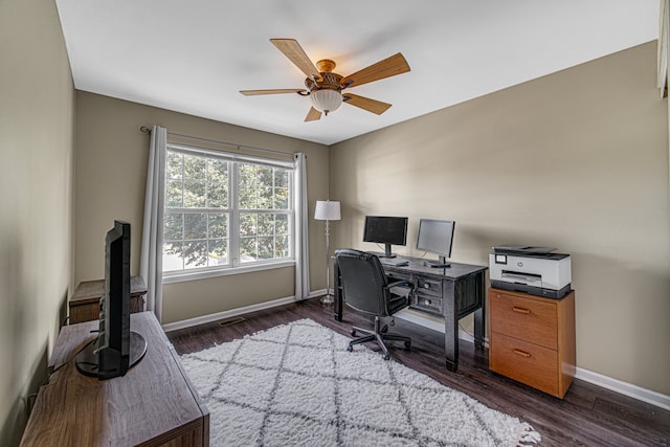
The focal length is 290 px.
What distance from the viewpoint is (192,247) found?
338cm

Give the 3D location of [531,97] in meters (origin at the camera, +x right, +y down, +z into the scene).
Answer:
(1.70, -1.09, 2.49)

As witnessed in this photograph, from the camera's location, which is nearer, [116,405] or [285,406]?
[116,405]

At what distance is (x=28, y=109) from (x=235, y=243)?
2.65 meters

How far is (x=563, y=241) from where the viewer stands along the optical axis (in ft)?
7.64

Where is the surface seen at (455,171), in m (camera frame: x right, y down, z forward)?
(1.28, -0.55, 3.04)

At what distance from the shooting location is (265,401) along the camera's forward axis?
6.40ft

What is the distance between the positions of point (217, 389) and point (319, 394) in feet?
2.44

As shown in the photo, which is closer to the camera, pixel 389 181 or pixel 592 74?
pixel 592 74

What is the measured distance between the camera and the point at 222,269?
354 cm

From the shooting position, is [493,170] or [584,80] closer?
[584,80]

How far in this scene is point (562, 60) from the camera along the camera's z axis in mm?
2176

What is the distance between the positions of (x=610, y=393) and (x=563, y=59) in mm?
2461

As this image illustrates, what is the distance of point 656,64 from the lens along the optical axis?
6.31 ft

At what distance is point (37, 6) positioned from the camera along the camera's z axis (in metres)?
1.21

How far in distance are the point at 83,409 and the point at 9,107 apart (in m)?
0.97

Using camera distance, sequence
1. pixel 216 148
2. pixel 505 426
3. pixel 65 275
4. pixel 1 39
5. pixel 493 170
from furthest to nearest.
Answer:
pixel 216 148, pixel 493 170, pixel 65 275, pixel 505 426, pixel 1 39

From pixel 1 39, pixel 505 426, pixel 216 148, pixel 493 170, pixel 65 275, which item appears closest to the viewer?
pixel 1 39

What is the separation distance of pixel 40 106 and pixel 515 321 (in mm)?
3090

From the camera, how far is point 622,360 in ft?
6.79

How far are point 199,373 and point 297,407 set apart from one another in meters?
0.93

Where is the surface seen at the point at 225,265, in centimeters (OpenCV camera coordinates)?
(-138, 53, 363)

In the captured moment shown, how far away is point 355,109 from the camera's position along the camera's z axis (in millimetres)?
3121
